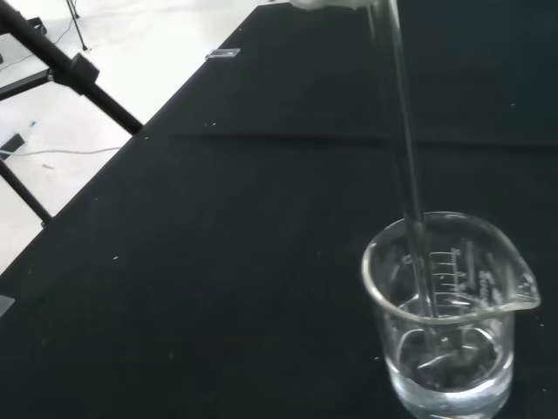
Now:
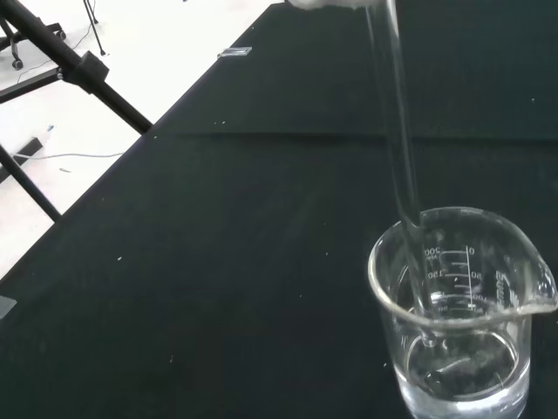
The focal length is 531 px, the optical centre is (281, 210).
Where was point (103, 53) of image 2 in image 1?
[85, 48]
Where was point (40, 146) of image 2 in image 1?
[22, 142]
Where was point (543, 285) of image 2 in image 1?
[524, 284]
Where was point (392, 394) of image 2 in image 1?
[384, 385]
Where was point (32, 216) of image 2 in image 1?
[19, 213]
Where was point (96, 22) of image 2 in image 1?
[77, 16]
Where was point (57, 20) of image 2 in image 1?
[38, 15]
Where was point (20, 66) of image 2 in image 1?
[1, 61]
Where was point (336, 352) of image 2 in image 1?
[330, 347]
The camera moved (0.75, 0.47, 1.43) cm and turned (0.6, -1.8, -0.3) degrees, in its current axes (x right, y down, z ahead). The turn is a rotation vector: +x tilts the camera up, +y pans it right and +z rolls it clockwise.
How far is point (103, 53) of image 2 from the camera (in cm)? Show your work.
Same point in image 1: (85, 48)
Lens distortion: small
Without the rotation = (85, 48) rotated by (-0.6, 1.8, 0.3) degrees = (105, 55)
Parallax in x = 105 - 103 = 2 px, too small to triangulate
Depth by eye ≈ 297.0 cm
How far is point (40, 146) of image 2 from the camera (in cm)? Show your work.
Same point in image 1: (22, 142)
Lens distortion: small
Without the rotation = (22, 142) rotated by (-0.6, 1.8, 0.3) degrees = (43, 147)
Parallax in x = 43 - 40 = 3 px, too small to triangulate
Depth by eye ≈ 227.4 cm
